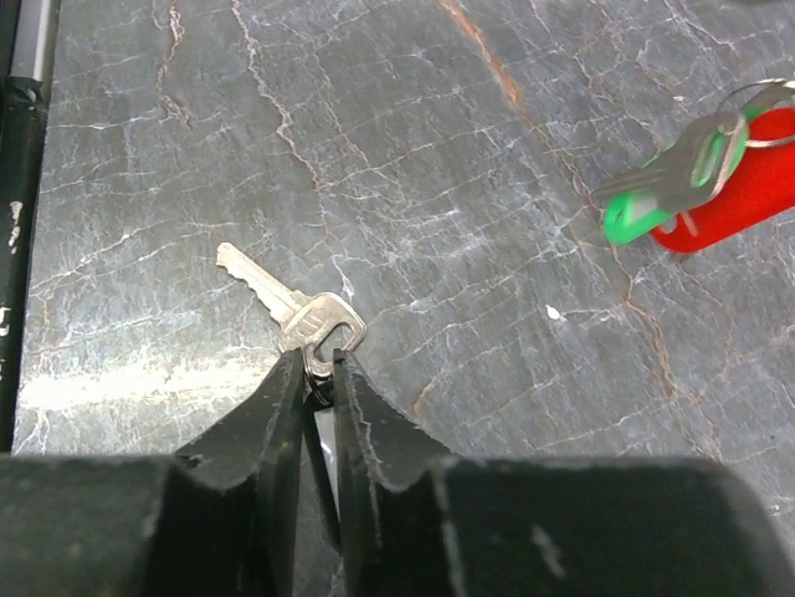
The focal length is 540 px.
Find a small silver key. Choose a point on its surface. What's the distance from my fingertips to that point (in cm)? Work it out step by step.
Where the fingertips would meet: at (317, 360), depth ~ 15.0 cm
Small silver key: at (308, 317), depth ~ 16.0 cm
Forward = object depth - fingertip depth = 16.0 - 15.0 = 1.0 cm
Right of the fingertips ~ -0.3 cm
Down from the fingertips ~ -1.2 cm
Straight-line distance = sqrt(forward**2 + right**2 + down**2) = sqrt(1.0**2 + (-0.3)**2 + (-1.2)**2) = 1.6 cm
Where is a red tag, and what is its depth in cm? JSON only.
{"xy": [784, 174], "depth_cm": 13.8}
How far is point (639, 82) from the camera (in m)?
0.202
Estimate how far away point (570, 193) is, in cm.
18.3
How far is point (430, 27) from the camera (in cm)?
20.5
